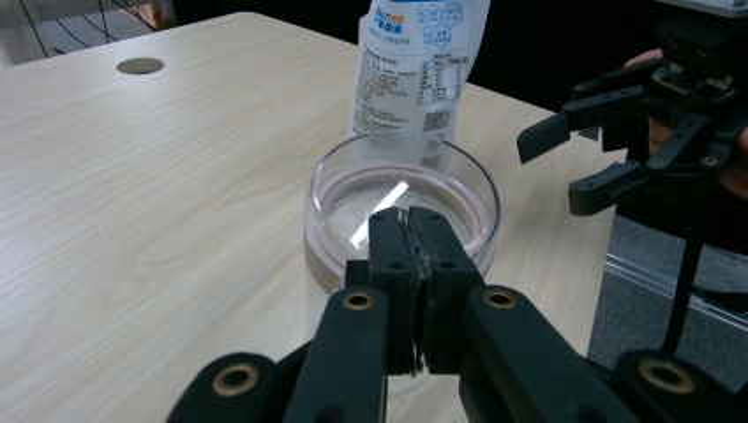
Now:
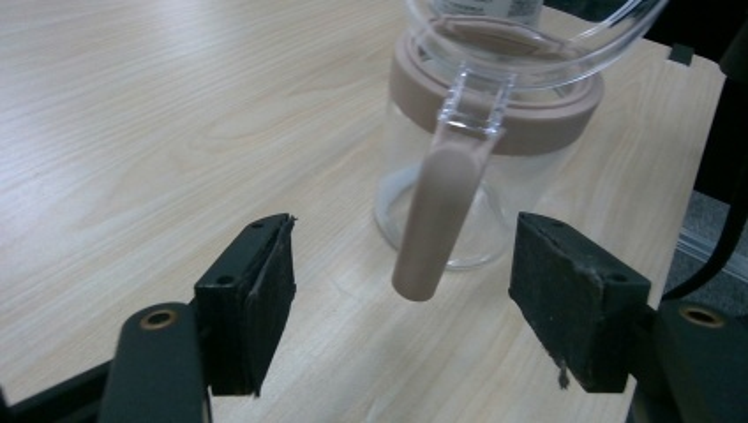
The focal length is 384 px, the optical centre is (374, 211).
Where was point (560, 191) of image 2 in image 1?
hidden
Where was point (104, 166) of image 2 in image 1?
[18, 312]
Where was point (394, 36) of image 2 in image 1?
[328, 127]
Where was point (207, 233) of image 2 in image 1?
[130, 384]
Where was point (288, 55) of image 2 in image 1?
[222, 157]
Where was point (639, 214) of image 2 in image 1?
[555, 309]
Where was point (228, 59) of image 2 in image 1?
[160, 166]
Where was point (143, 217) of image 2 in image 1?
[60, 373]
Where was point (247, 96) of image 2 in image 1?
[179, 210]
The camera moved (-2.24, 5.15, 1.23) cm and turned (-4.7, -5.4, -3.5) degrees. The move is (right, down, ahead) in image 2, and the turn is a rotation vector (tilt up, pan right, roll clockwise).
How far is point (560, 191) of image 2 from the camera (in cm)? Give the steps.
Match in image 1: hidden, so can't triangulate
Depth by eye ≈ 24.1 cm
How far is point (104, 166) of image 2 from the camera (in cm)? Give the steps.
Match in image 1: (18, 312)
Lens distortion: small
Corrected for the turn = (18, 312) rotated by (4.7, 5.4, 3.5) degrees = (81, 254)
Shift in y = 254 - 166 = 88 px
Pixels from centre = 254 - 211 = 43 px
Depth = (focal length * move down - pixels from centre * move ahead) / shift = (384 * 5.15 - 43 * 1.23) / 88 = (1977.6 - 52.89) / 88 = 1924.71 / 88 = 21.9 cm
